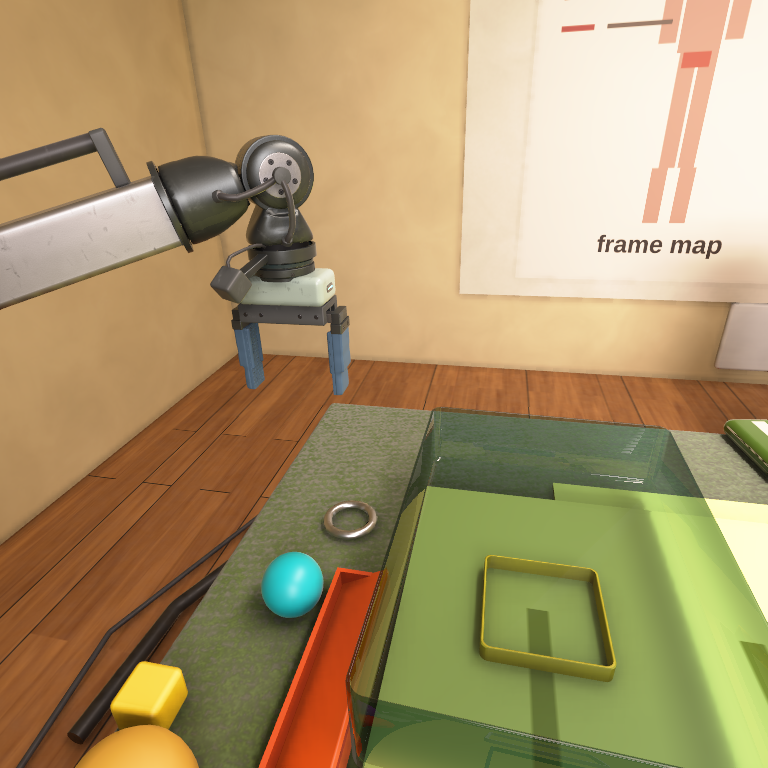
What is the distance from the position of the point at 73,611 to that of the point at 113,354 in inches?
44.13

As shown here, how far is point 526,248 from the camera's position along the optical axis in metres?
2.649

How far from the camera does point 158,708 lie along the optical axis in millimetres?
422

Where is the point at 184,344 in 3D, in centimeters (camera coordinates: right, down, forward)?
(-108.1, -21.4, 274.4)

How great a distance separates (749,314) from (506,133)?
4.997 feet

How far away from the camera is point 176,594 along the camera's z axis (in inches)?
61.09

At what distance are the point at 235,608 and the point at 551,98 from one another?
2556mm

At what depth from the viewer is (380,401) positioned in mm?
2660

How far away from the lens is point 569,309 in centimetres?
276.5

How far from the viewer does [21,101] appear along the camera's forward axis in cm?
173.3

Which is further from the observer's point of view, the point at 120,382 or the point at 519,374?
the point at 519,374

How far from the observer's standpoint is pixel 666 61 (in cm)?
219.5

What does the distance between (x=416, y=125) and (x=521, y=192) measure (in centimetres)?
62.5

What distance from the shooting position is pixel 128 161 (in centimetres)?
224.4

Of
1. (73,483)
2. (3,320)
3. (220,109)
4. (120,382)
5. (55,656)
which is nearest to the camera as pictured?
(55,656)

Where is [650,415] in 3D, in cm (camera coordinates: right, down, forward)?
(129.0, 15.2, 245.0)

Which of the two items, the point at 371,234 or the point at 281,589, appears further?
the point at 371,234

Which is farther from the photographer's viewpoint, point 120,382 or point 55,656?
point 120,382

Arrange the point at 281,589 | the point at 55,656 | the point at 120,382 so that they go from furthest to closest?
the point at 120,382 → the point at 55,656 → the point at 281,589

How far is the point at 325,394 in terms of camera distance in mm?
2751

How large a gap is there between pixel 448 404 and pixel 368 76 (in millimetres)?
1673

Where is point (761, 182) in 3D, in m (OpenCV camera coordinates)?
(1.721, -0.919, 2.308)

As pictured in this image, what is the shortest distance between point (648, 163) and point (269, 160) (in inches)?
97.82
